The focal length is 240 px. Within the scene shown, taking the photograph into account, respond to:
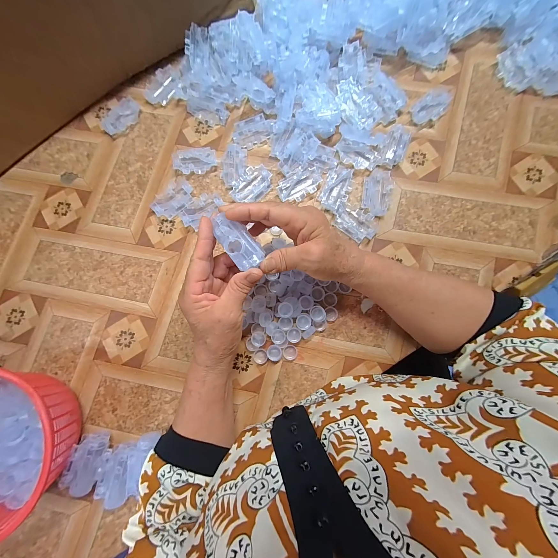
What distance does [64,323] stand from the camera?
1.170 feet

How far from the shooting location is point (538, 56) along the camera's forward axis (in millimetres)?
381

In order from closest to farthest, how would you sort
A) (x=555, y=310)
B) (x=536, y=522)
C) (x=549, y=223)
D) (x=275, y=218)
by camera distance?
1. (x=536, y=522)
2. (x=275, y=218)
3. (x=549, y=223)
4. (x=555, y=310)

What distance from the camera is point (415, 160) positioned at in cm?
37.9

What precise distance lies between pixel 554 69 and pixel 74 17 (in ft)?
2.404

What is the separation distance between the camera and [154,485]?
25.5cm

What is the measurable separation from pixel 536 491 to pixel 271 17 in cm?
58.6

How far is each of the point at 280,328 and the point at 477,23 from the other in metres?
0.576

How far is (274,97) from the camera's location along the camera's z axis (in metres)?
0.375

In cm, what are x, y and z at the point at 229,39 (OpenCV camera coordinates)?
(-7.8, -38.0, 37.8)

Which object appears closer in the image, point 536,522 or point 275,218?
point 536,522

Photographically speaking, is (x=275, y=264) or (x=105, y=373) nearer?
(x=275, y=264)

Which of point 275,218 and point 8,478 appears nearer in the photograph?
point 275,218

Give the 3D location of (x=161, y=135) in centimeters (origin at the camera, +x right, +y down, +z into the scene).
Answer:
(-19.5, -24.0, 39.6)

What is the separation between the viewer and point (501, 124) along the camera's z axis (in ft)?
1.253

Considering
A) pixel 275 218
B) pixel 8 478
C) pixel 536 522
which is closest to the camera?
pixel 536 522

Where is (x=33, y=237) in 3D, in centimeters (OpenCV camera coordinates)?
(-38.8, -6.6, 37.7)

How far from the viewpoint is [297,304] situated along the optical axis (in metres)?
0.336

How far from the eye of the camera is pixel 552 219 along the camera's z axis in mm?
357

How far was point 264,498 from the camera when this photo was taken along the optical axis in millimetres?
184

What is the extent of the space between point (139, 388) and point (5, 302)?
0.251m

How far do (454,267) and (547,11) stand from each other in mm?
439

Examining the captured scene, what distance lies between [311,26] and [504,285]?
489 mm
